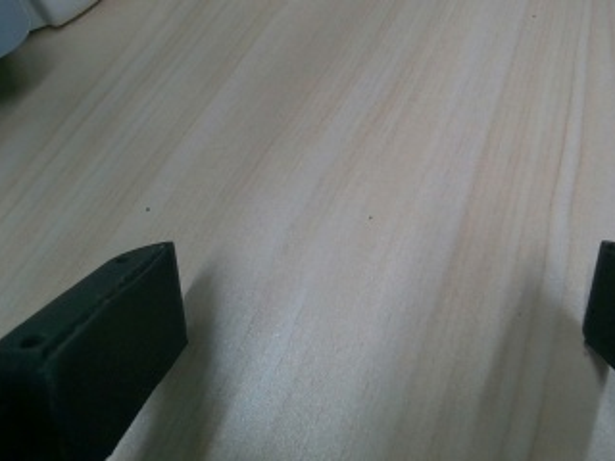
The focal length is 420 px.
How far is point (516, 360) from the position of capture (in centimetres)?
9.1

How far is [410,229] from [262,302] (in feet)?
0.137

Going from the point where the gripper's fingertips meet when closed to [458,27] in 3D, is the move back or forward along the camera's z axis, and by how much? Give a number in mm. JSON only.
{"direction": "forward", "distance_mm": 28}

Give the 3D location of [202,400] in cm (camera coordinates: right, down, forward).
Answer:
(-2.3, 3.7, 9.3)

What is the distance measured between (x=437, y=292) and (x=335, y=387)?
0.107ft

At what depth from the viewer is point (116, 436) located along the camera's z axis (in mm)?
70

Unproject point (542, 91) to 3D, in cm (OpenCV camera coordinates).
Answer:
(7.5, -4.4, 12.6)

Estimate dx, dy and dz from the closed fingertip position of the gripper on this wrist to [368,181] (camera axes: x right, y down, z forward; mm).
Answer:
(-2, -21, 2)

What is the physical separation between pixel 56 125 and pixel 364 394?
117 millimetres

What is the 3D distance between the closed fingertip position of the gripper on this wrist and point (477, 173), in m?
0.037

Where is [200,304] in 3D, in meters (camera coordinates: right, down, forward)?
(-0.025, 0.018, 0.103)

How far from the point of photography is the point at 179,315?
0.087 meters

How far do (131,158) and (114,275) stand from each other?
0.197 feet

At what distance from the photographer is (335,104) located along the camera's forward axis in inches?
5.04

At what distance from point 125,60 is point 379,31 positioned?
0.085 meters

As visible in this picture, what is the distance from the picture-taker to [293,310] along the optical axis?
0.100 m

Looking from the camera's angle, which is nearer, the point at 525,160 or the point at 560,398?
the point at 560,398

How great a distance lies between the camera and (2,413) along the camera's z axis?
5.8 centimetres

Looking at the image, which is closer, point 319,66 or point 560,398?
point 560,398

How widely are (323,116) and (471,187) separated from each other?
0.048m

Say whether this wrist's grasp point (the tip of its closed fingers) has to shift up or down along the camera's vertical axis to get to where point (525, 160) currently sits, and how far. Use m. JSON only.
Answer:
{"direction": "up", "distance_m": 0.028}

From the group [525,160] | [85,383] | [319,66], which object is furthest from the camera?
[319,66]

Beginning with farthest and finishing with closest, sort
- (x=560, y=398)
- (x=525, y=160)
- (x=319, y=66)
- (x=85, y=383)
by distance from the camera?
(x=319, y=66)
(x=525, y=160)
(x=560, y=398)
(x=85, y=383)

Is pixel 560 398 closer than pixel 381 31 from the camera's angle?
Yes

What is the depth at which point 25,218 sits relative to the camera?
117mm

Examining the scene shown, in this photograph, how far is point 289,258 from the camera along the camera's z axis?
106 millimetres

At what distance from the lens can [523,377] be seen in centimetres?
8.9
